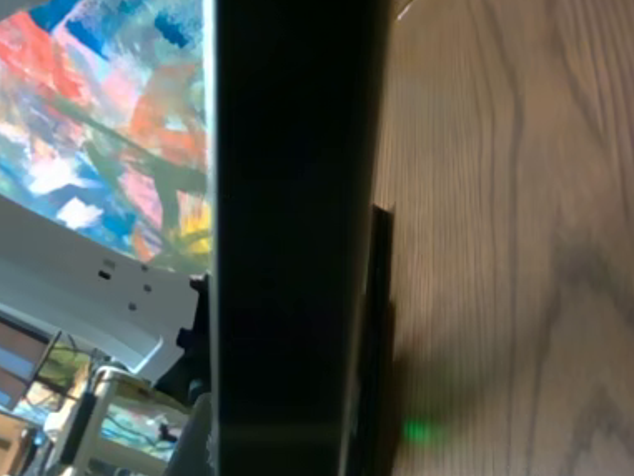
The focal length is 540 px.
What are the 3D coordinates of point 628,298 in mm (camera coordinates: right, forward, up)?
(156, 301, -31)

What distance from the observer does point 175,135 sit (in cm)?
100.9

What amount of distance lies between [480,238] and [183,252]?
3.300ft

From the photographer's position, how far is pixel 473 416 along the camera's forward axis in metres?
0.350

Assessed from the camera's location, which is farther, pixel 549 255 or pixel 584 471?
pixel 549 255

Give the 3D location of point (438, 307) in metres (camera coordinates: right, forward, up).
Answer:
(0.088, 0.423, -0.051)

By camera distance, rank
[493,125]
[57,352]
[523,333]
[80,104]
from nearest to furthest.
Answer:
[523,333] < [493,125] < [80,104] < [57,352]

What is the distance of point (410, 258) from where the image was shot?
0.485 metres

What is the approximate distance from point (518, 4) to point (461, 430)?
0.378 meters

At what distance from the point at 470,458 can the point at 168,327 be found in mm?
198

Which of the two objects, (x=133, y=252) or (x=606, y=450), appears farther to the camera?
(x=133, y=252)

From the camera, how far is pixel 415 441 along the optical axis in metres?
0.381

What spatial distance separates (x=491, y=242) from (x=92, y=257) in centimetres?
27.5

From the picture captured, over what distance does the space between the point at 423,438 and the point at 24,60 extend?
90.8cm

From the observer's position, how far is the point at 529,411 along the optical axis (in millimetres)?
319

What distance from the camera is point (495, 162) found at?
44.5 cm

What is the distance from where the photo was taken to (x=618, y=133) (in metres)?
0.356

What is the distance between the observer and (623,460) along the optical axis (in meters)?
0.268

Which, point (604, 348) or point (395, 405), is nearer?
point (604, 348)

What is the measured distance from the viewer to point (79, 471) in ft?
4.239

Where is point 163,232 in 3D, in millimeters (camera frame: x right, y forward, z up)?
(-369, 1265, 14)

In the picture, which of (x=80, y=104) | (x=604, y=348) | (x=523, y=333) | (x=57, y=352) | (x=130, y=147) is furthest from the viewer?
(x=57, y=352)

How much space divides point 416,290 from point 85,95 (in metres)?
0.768
